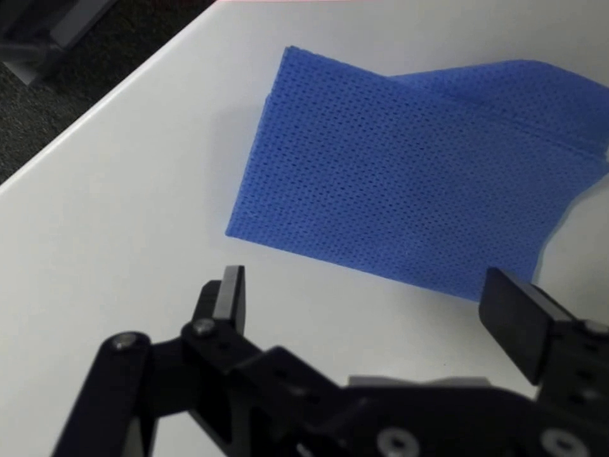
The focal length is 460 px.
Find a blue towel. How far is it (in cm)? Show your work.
Location: (403, 172)
Edges: (407, 283), (465, 66)
Size in pixels = √((465 - 407)² + (283 - 66)²) = 225 px
Real size ≈ 12.5 cm
Depth = focal length · real size / size in pixels = 460 · 12.5 / 225 = 25.6 cm
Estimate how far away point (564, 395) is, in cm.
9.0
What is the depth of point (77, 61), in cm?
102.3
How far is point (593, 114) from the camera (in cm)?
25.9
